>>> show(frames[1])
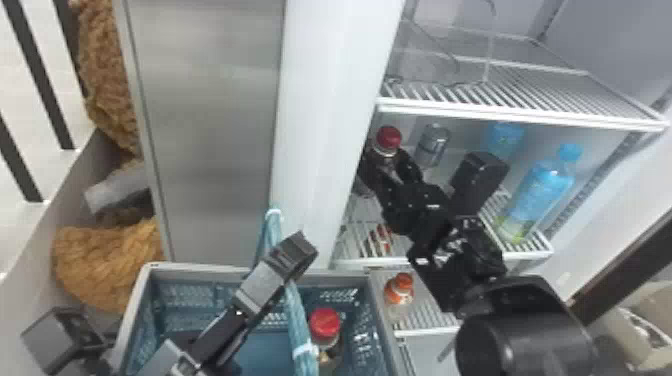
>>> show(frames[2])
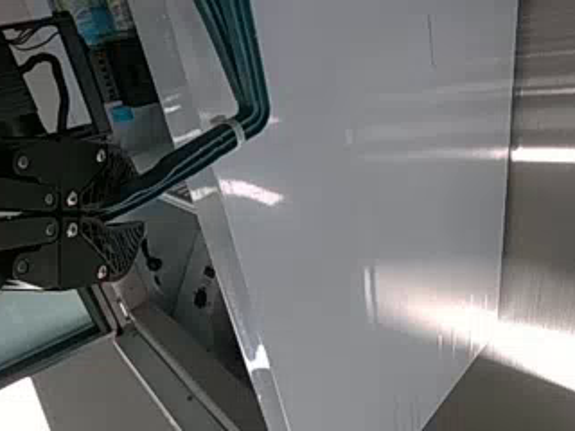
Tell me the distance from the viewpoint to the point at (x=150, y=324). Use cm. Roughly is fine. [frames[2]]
73

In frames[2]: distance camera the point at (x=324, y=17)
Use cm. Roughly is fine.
27

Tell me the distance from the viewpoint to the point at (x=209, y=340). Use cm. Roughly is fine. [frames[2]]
75

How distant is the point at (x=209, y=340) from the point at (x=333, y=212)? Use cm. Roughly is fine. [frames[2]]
53

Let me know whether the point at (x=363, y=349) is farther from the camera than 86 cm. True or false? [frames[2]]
False.

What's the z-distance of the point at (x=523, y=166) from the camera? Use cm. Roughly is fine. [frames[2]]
55

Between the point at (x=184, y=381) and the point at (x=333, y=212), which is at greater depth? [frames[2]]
point at (x=184, y=381)

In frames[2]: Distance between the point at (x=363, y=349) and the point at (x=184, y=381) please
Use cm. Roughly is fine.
37

